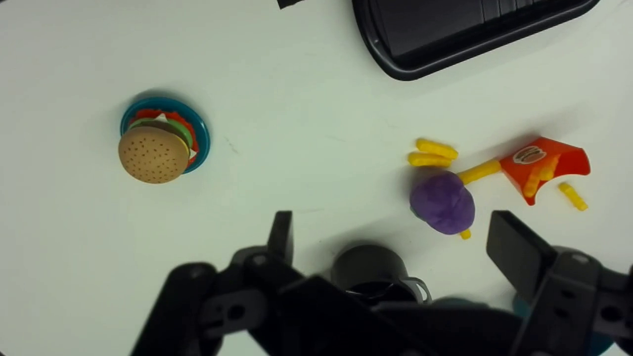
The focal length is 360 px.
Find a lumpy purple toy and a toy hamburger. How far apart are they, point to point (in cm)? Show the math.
Lumpy purple toy: pixel (442, 202), depth ≈ 42.9 cm
Toy hamburger: pixel (155, 153), depth ≈ 36.9 cm
Gap across the image ≈ 31.7 cm
Depth gap = 42.9 − 36.9 = 6.0 cm
Distance = √(gap across the image² + depth gap²) = √(31.7² + 6.0²) = 32.3 cm
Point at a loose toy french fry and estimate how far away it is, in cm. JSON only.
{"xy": [480, 172], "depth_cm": 46.7}
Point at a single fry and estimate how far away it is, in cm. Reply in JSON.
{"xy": [573, 196], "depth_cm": 49.6}
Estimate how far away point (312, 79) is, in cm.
41.0
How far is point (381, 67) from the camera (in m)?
0.384
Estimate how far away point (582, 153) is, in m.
0.398
